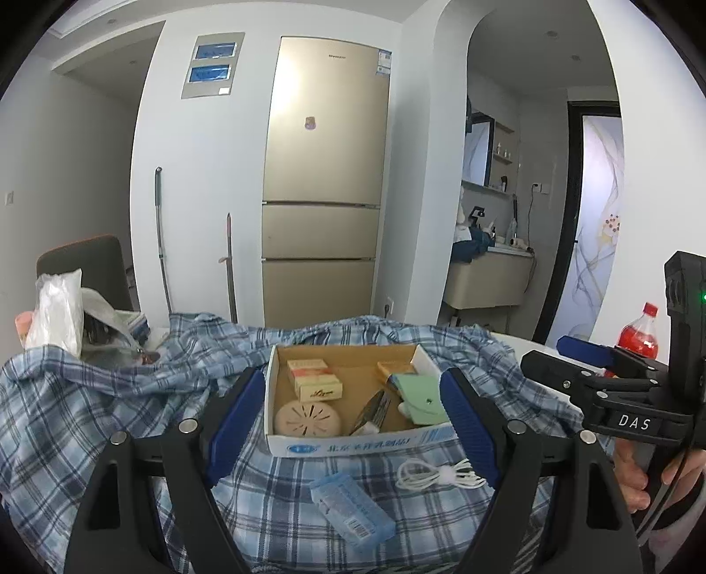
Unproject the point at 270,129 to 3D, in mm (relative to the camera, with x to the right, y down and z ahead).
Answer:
(-345, -701, 932)

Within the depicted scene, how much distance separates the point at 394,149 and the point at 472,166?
2.637 feet

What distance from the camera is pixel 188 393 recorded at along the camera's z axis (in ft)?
1.014

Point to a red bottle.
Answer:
(640, 331)

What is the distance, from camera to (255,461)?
0.796 ft

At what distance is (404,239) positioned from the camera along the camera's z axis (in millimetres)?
1535

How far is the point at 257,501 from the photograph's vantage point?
0.192m

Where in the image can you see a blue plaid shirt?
(88, 411)

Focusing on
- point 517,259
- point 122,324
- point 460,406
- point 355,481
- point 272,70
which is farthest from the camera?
point 517,259

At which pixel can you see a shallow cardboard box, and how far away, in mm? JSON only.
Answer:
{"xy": [353, 444], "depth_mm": 261}

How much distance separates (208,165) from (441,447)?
1.715 meters

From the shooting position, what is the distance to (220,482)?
0.208 meters

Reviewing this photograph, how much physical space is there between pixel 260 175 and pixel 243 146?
0.731 ft

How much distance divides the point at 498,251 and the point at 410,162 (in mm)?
779

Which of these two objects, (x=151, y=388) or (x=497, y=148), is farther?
(x=497, y=148)

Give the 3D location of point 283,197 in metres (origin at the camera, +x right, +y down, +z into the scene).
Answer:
(-0.295, -0.425, 1.063)

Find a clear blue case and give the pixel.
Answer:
(353, 512)

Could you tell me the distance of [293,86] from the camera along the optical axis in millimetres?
875

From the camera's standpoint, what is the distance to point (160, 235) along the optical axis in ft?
4.450

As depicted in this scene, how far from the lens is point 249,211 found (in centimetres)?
149.5

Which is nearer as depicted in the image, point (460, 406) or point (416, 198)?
point (460, 406)

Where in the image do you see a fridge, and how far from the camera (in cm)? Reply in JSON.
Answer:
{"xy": [322, 177], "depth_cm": 107.5}
